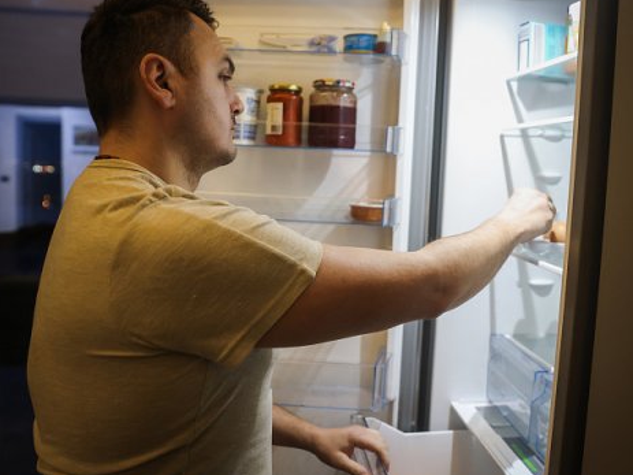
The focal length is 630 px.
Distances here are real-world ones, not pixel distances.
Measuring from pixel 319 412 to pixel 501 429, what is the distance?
1.63 ft

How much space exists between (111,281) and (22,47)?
211 cm

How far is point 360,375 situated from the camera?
168 cm

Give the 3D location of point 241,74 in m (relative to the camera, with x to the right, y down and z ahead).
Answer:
(-0.20, -0.43, 1.68)

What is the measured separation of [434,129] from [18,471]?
227 cm

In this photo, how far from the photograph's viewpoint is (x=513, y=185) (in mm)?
1604

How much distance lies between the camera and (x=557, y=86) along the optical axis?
1541 millimetres

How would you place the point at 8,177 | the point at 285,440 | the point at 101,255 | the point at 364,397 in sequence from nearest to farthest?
the point at 101,255, the point at 285,440, the point at 364,397, the point at 8,177

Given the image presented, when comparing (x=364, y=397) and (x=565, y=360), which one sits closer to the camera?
(x=565, y=360)

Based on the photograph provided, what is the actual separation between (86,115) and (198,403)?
2.06 m

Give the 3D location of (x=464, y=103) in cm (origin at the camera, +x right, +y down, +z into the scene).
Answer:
(37, -34, 157)

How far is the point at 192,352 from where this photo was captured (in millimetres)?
876

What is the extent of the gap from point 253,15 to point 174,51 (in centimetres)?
69

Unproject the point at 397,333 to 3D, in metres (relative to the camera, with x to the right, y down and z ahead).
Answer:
(0.21, 0.24, 1.61)

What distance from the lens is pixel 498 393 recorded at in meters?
1.61

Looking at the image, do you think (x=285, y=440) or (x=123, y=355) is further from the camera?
(x=285, y=440)

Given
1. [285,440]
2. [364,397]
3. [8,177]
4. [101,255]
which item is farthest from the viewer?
[8,177]

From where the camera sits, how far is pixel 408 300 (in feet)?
3.04

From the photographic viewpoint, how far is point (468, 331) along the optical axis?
163 centimetres

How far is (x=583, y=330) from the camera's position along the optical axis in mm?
887

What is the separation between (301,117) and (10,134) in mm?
1686

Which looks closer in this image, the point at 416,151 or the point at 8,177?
the point at 416,151

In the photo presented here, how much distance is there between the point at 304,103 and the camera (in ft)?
5.39
